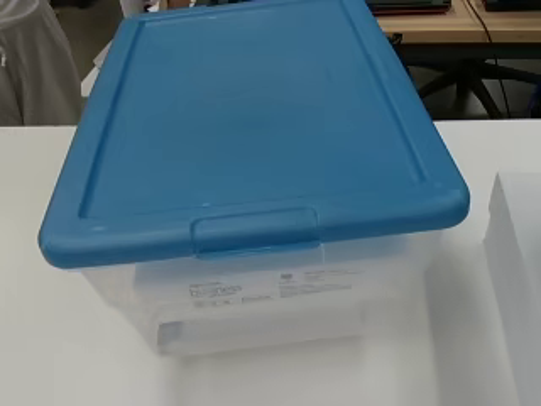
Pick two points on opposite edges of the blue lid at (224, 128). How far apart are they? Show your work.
Physical span: about 28.3 cm
Edges: (73, 144), (423, 108)
Apparent span = sqrt((423 - 73)^2 + (144 - 108)^2) = 352 px
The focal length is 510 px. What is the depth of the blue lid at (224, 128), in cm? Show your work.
Depth = focal length * physical span / apparent span = 510 * 28.3 / 352 = 41.0 cm
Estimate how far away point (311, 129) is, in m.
0.418
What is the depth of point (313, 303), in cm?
43.6
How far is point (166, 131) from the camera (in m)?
0.430
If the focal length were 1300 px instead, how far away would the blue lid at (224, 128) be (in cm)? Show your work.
Depth = focal length * physical span / apparent span = 1300 * 28.3 / 352 = 104.5 cm
